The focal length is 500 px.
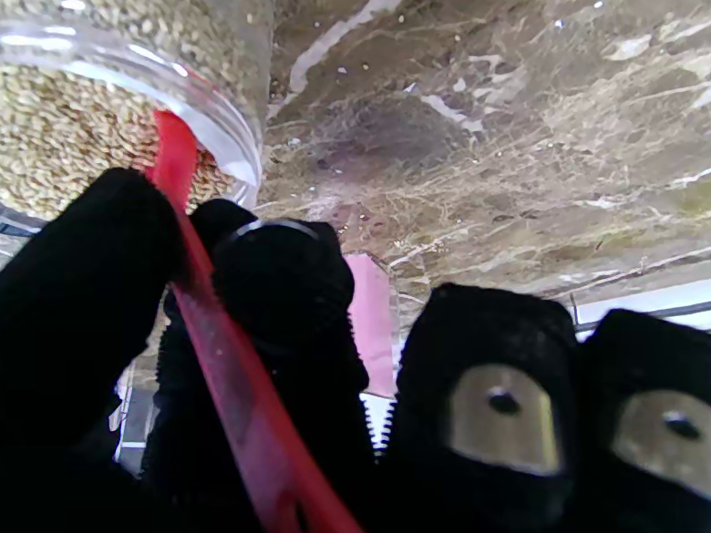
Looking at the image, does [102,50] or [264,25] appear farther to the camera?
[264,25]

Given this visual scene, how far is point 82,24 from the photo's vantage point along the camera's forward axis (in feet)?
0.294

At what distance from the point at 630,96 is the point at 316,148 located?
0.147m

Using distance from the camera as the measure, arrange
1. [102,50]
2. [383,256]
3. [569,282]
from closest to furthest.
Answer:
[102,50] < [383,256] < [569,282]

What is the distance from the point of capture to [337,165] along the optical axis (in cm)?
27.3

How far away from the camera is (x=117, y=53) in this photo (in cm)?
9.1

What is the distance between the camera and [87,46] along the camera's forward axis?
0.088m

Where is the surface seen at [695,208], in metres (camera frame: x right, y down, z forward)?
(0.220, -0.038, 0.347)

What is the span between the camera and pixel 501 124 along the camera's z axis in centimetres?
25.0

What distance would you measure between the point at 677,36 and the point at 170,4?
0.199m

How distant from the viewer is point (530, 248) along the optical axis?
0.391 meters

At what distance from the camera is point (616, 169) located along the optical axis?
297 millimetres

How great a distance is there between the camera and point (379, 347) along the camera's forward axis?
1.237ft

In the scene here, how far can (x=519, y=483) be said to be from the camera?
0.060m

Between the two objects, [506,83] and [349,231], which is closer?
[506,83]

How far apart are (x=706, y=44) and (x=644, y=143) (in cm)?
6.8

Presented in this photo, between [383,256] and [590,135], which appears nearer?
[590,135]

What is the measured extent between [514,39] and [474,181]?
0.339ft

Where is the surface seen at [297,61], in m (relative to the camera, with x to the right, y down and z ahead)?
(-0.024, -0.085, 0.204)

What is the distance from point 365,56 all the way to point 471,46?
0.139 feet

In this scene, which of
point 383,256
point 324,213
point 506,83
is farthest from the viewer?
point 383,256

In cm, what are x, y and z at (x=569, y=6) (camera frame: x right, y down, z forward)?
(7.8, -9.5, 18.9)

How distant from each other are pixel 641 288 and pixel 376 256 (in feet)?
0.849
